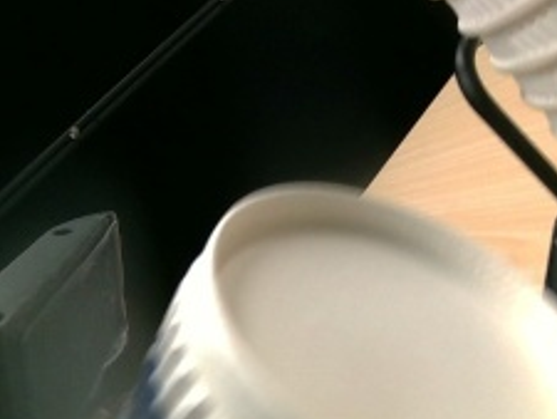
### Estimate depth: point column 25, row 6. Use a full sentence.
The camera sees point column 25, row 6 at a depth of 120.5 cm.

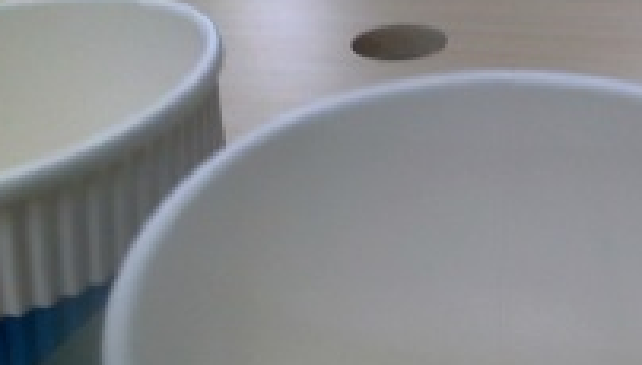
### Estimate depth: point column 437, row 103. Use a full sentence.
The camera sees point column 437, row 103 at a depth of 10.3 cm.

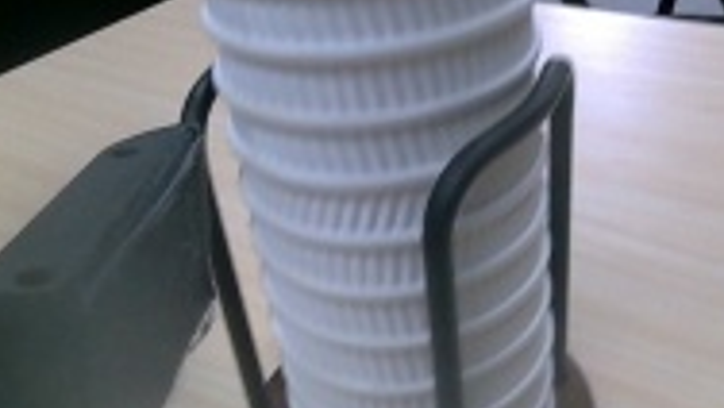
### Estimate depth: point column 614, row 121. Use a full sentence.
The camera sees point column 614, row 121 at a depth of 42.3 cm.

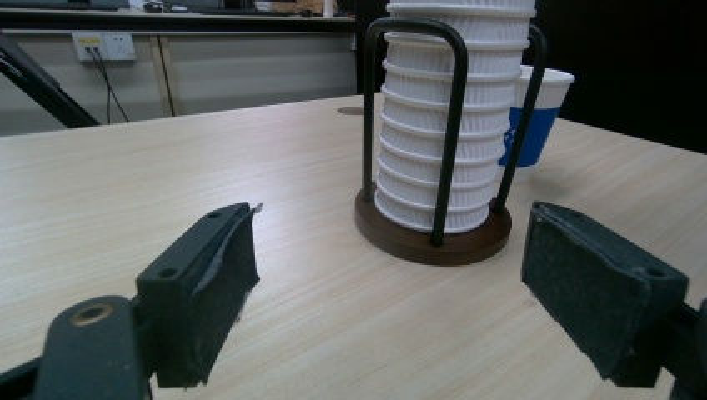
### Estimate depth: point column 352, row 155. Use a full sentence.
The camera sees point column 352, row 155 at a depth of 36.6 cm.

